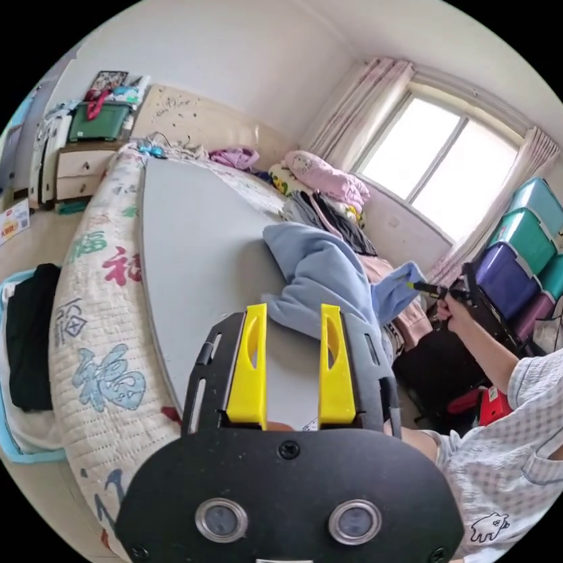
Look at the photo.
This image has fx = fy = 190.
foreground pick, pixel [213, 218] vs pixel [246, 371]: pixel [246, 371]
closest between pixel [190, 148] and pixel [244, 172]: pixel [190, 148]
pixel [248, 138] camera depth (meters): 1.66
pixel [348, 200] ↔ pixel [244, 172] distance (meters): 0.99
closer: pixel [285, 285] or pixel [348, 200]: pixel [285, 285]
